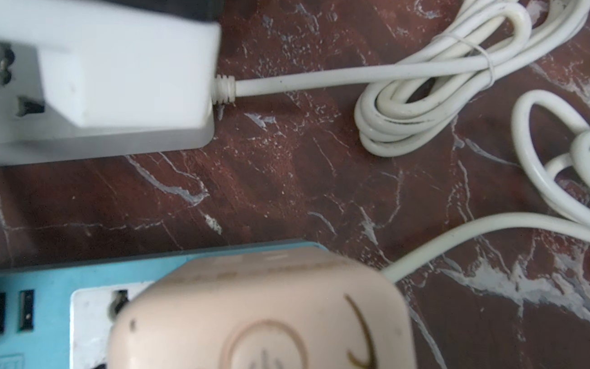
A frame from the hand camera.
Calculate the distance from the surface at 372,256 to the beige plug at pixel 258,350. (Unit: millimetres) 124
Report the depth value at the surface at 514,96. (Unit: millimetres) 206
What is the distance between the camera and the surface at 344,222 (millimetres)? 166
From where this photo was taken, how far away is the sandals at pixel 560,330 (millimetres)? Not in this picture
